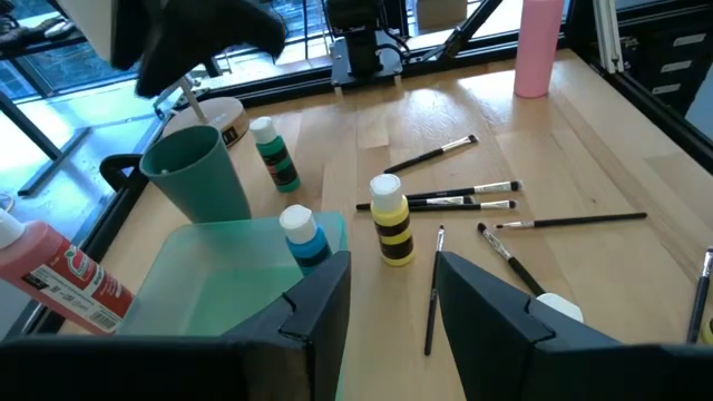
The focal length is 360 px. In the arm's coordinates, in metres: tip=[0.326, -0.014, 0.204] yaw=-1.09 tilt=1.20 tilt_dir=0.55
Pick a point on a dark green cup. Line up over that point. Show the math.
Dark green cup: at (186, 179)
Going straight down, the gripper lands: below the picture
Offset right in the picture ≈ -0.201 m
Offset up in the picture ≈ 0.207 m
Picture right, in the arm's axes = (cos(yaw), sin(yaw)) = (cos(-1.09), sin(-1.09)) = (0.462, -0.887)
Picture up, in the arm's axes = (-sin(yaw), cos(yaw)) = (0.887, 0.462)
Move = offset right · picture right + offset up · picture up = -0.201 · (0.462, -0.887) + 0.207 · (0.887, 0.462) = (0.091, 0.274) m
Target = tip + move = (0.326, -0.014) + (0.091, 0.274) = (0.417, 0.260) m
Length of the move = √(0.091² + 0.274²) = 0.289 m
Lined up before the move (within 0.02 m)? 0.289 ≥ 0.02, so no
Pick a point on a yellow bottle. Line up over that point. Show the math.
Yellow bottle: at (390, 204)
Going straight down, the gripper lands: below the picture
Offset right in the picture ≈ -0.006 m
Offset up in the picture ≈ 0.162 m
Picture right, in the arm's axes = (cos(yaw), sin(yaw)) = (cos(-1.09), sin(-1.09)) = (0.462, -0.887)
Picture up, in the arm's axes = (-sin(yaw), cos(yaw)) = (0.887, 0.462)
Move = offset right · picture right + offset up · picture up = -0.006 · (0.462, -0.887) + 0.162 · (0.887, 0.462) = (0.141, 0.080) m
Target = tip + move = (0.326, -0.014) + (0.141, 0.080) = (0.467, 0.066) m
Length of the move = √(0.141² + 0.080²) = 0.162 m
Lined up before the move (within 0.02 m)? 0.162 ≥ 0.02, so no
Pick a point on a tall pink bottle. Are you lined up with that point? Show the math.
Tall pink bottle: at (46, 266)
Going straight down, the gripper lands: below the picture
Offset right in the picture ≈ -0.287 m
Offset up in the picture ≈ 0.113 m
Picture right, in the arm's axes = (cos(yaw), sin(yaw)) = (cos(-1.09), sin(-1.09)) = (0.462, -0.887)
Picture up, in the arm's axes = (-sin(yaw), cos(yaw)) = (0.887, 0.462)
Move = offset right · picture right + offset up · picture up = -0.287 · (0.462, -0.887) + 0.113 · (0.887, 0.462) = (-0.032, 0.307) m
Target = tip + move = (0.326, -0.014) + (-0.032, 0.307) = (0.294, 0.293) m
Length of the move = √((-0.032)² + 0.307²) = 0.309 m
Lined up (within 0.02 m)? 0.309 ≥ 0.02, so no
